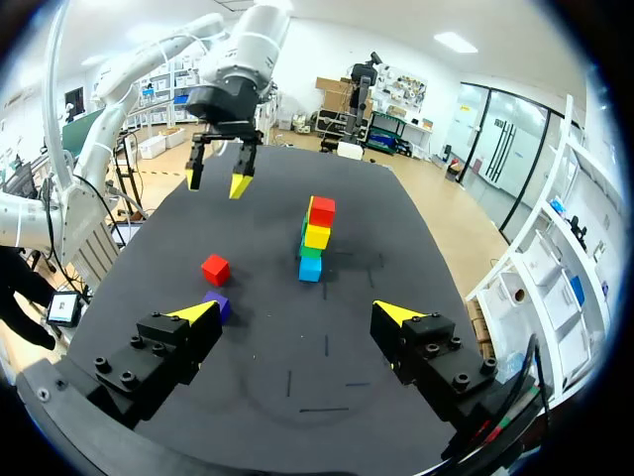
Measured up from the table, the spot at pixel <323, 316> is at 0.0 inches.
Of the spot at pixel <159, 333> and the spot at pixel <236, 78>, the spot at pixel <159, 333> is lower.
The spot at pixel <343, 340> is 0.0 inches above the table.
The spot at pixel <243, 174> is 5.4 inches above the table.
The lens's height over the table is 10.5 inches.
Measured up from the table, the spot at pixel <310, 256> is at 1.3 inches.
